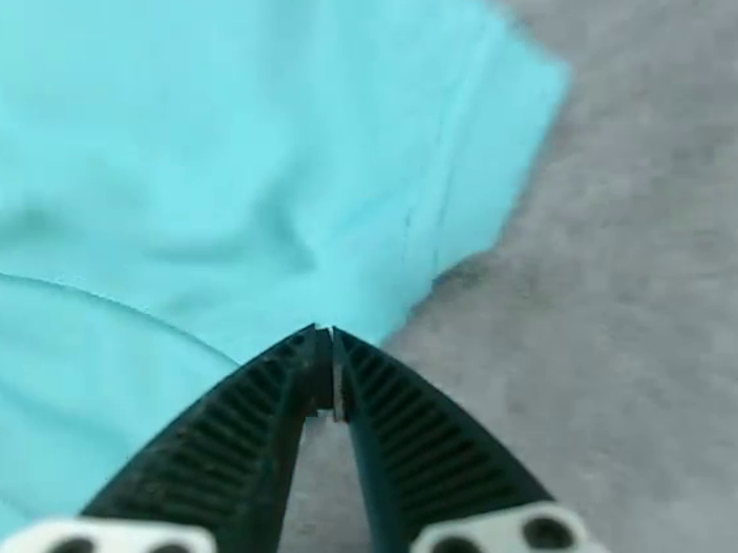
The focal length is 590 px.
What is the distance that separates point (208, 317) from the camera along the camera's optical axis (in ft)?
0.57

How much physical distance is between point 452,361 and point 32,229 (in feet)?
0.42

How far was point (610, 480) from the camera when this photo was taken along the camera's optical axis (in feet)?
0.69

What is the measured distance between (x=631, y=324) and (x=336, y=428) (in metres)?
0.10

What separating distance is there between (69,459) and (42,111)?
10.1 cm

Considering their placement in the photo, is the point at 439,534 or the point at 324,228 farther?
the point at 324,228

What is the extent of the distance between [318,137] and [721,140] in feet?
0.40

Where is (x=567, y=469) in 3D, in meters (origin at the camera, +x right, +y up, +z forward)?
(0.068, -0.066, 0.205)

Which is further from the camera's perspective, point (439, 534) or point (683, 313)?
point (683, 313)

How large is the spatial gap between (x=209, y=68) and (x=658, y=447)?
0.624ft

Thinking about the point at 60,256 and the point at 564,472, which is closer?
the point at 60,256

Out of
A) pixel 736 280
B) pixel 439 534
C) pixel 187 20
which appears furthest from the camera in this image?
pixel 736 280

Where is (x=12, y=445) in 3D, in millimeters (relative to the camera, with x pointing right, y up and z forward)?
(-105, -50, 177)

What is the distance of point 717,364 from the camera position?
0.660 feet

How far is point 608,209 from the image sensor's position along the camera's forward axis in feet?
0.59

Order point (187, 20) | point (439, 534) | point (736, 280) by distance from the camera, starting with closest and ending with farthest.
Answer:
point (439, 534)
point (187, 20)
point (736, 280)

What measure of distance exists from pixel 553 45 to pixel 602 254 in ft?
0.21

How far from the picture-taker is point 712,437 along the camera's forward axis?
8.26 inches

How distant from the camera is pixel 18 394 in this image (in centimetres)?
17.4

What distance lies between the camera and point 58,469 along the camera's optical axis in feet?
0.59

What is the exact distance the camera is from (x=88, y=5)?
0.15 meters

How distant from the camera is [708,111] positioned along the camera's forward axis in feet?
0.57

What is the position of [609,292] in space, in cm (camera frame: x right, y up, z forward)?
(7.6, -0.5, 18.7)
